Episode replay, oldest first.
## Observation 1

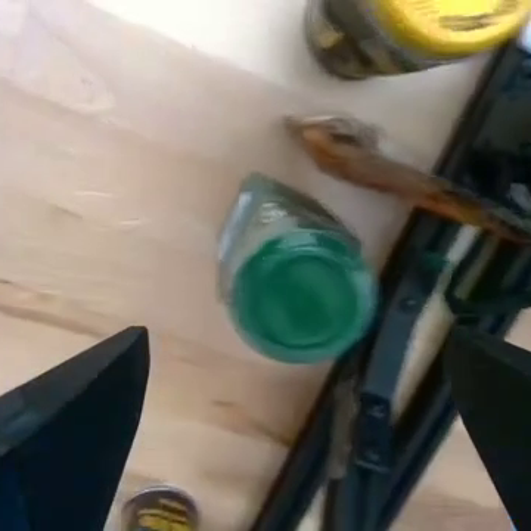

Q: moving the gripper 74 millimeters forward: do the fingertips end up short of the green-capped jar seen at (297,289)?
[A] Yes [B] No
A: B
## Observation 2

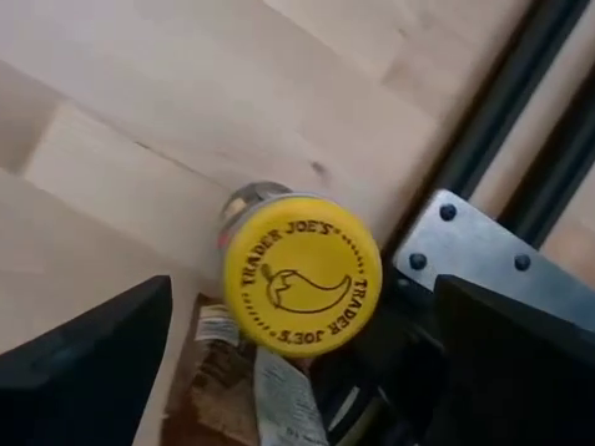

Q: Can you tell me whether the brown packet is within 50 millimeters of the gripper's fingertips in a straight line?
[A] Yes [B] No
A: B
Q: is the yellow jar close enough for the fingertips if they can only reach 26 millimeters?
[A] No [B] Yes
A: B
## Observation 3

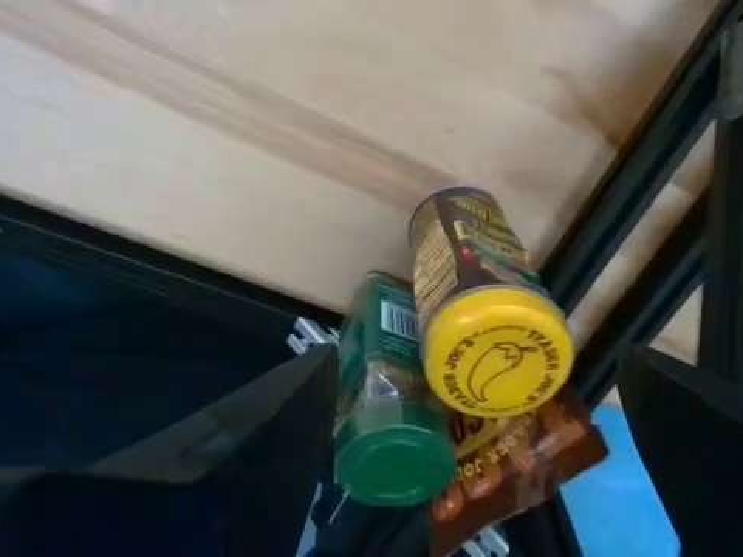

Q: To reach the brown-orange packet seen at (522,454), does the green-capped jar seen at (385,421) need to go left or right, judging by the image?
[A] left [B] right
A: B
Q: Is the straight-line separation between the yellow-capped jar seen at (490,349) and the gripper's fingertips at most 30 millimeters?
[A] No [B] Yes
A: A
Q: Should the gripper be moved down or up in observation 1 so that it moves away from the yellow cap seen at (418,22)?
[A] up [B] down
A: B
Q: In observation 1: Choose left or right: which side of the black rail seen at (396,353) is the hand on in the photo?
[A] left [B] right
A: A
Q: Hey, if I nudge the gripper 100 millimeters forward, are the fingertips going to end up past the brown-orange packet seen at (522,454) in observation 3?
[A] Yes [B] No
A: A
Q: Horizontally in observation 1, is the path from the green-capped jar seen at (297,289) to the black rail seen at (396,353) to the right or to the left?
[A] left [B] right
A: B
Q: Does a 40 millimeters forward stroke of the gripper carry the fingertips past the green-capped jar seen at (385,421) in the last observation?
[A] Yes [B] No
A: B
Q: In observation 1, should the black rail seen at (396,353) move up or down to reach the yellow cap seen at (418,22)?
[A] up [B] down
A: A
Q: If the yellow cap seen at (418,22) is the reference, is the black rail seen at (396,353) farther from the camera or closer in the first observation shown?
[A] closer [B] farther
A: B
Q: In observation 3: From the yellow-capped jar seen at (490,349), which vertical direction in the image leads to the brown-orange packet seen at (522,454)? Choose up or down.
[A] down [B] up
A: A
